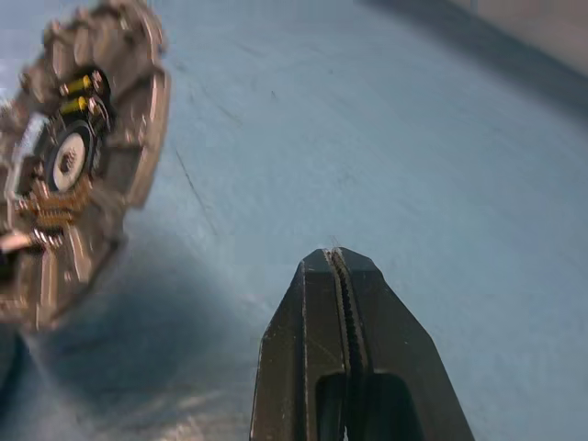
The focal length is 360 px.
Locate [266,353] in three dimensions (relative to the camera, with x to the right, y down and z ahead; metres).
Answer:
(-0.004, 0.023, 0.064)

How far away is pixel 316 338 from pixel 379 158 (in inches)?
8.08

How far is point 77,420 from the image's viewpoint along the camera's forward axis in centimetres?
12.5

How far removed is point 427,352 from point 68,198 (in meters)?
0.11

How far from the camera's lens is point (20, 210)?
124 mm

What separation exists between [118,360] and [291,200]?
11.7 centimetres

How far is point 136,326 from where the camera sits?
147 millimetres

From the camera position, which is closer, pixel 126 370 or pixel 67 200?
pixel 67 200

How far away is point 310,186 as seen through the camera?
0.22 meters

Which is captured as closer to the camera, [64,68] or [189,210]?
[64,68]

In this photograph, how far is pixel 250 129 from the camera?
0.25 meters

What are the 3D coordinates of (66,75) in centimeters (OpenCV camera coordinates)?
(-7.8, -5.1, 12.6)

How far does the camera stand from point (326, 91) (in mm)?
303

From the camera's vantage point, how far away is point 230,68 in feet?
0.97

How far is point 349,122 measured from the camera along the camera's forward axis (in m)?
0.27

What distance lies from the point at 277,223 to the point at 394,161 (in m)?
0.11

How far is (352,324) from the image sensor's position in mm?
68

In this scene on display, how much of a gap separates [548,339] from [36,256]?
0.23 m

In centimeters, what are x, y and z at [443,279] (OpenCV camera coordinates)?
(8.2, 3.1, 19.3)

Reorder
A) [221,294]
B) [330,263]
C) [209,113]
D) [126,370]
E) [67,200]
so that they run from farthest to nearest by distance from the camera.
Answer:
[209,113] → [221,294] → [126,370] → [67,200] → [330,263]

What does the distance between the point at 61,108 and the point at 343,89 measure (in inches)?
9.28

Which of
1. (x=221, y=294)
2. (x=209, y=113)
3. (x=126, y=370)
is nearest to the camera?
(x=126, y=370)

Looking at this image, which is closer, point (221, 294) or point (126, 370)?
point (126, 370)
